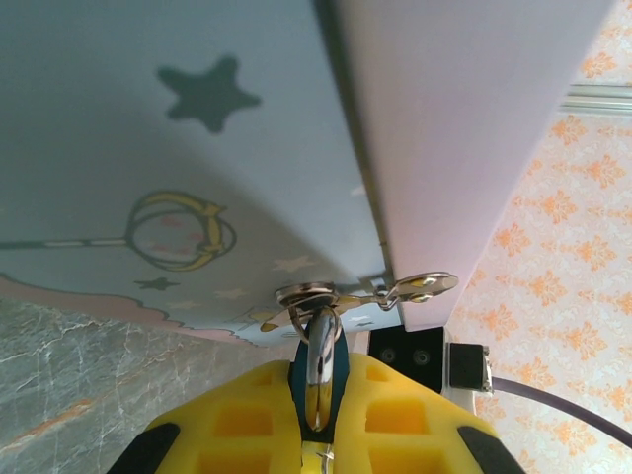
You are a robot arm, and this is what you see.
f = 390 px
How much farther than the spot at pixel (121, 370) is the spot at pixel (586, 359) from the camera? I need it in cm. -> Roughly 44.0 centimetres
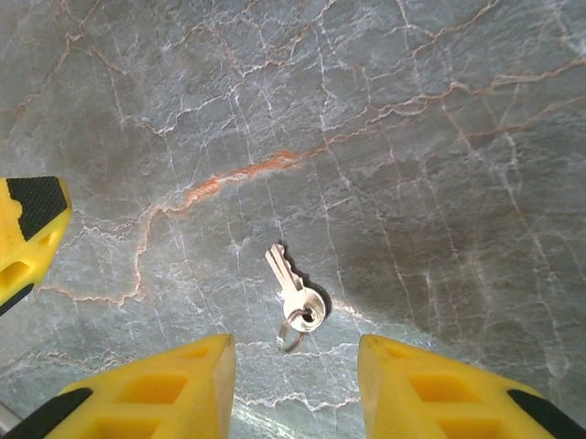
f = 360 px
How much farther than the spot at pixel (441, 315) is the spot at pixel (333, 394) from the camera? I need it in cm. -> Roughly 2.1 centimetres
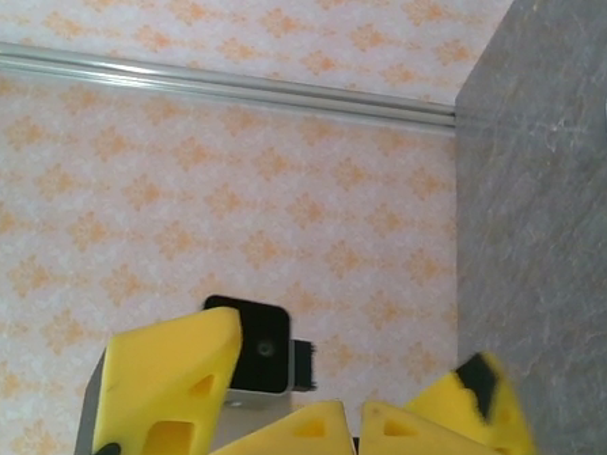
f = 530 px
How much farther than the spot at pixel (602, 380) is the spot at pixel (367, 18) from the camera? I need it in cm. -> Roughly 33.8 centimetres
